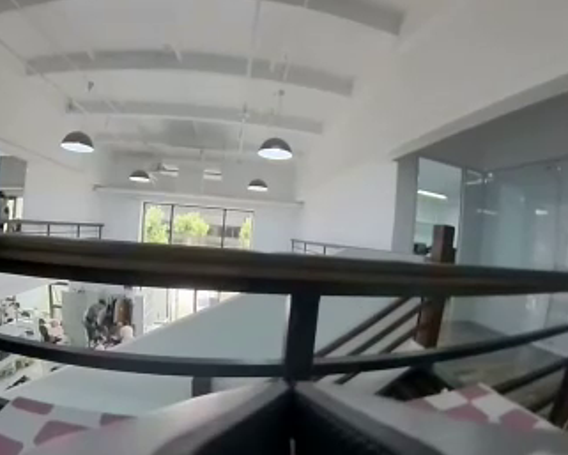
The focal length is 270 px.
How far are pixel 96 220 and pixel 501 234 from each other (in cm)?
718.8

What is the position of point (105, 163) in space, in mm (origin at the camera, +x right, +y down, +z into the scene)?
(-3813, -1428, 5115)

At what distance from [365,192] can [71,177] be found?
5.523 m

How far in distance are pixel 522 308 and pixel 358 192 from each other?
290.4 centimetres

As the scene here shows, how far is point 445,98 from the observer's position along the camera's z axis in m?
2.173

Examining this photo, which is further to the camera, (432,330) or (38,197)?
(38,197)

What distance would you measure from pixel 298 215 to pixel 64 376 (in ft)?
15.823

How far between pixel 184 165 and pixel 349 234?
3.603 m

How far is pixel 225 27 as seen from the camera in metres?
3.030

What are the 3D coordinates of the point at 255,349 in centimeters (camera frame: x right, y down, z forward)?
(-20.3, 86.6, 177.7)

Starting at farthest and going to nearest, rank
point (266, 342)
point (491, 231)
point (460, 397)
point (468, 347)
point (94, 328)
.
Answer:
point (94, 328) → point (491, 231) → point (266, 342) → point (468, 347) → point (460, 397)

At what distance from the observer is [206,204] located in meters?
5.278

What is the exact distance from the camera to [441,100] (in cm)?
222.5

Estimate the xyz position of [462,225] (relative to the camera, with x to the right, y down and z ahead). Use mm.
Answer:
(2737, -69, 3683)

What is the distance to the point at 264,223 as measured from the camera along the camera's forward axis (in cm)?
539.3

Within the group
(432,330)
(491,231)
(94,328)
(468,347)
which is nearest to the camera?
(468,347)

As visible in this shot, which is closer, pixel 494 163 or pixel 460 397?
pixel 460 397

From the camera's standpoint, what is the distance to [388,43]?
118.82 inches

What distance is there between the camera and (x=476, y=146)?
8.899 feet

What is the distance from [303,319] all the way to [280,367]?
112mm

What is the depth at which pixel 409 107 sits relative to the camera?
108.03 inches

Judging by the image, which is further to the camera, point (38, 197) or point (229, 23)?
point (38, 197)

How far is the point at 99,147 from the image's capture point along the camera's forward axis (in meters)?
5.076
